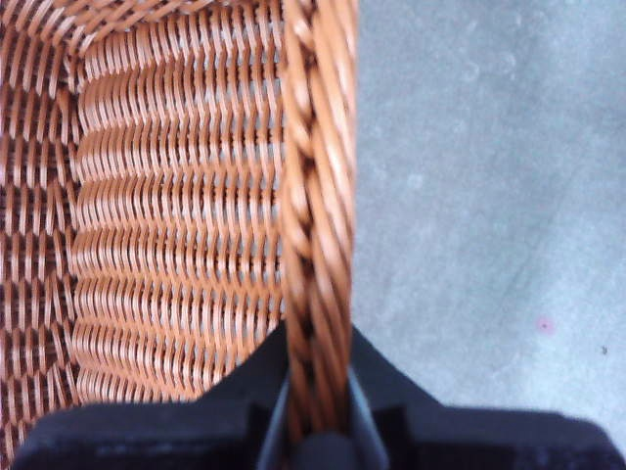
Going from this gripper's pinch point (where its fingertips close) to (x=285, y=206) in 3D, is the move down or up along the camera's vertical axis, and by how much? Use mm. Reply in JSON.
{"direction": "up", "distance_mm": 32}

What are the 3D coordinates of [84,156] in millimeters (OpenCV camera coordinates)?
(-124, -41, 233)

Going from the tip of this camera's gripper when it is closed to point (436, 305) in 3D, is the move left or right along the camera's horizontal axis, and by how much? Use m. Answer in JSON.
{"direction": "right", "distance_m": 0.078}

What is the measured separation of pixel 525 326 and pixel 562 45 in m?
0.188

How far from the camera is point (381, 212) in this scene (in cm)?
31.0

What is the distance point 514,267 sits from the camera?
0.291 m

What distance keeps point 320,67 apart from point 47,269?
0.202 m

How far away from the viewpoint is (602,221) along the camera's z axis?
0.283 meters

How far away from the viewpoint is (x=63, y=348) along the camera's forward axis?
23.0cm

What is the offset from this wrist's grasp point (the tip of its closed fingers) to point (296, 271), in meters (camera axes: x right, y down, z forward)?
(-0.005, -0.018, -0.042)

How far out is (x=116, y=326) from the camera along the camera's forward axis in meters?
0.217

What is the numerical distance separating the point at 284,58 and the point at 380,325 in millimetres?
191

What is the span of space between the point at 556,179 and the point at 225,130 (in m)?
0.219

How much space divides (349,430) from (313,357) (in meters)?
0.016

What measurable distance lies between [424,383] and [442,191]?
0.130 meters

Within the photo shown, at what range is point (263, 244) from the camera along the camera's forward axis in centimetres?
18.0

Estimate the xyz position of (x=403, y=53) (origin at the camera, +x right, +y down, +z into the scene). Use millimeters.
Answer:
(59, -128, 315)

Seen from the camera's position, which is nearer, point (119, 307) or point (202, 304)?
point (202, 304)

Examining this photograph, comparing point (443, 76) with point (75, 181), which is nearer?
point (75, 181)

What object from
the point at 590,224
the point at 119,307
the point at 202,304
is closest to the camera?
the point at 202,304

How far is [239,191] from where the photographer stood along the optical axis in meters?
0.186

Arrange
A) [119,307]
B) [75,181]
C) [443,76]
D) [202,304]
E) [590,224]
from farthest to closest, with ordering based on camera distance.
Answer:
1. [443,76]
2. [590,224]
3. [75,181]
4. [119,307]
5. [202,304]

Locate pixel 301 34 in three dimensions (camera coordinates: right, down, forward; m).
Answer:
(-0.004, -0.041, 0.092)

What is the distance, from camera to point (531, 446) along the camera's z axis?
54 mm

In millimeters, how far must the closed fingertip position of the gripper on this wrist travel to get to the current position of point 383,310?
178

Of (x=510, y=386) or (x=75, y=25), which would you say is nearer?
(x=75, y=25)

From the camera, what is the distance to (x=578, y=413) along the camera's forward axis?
27.8 cm
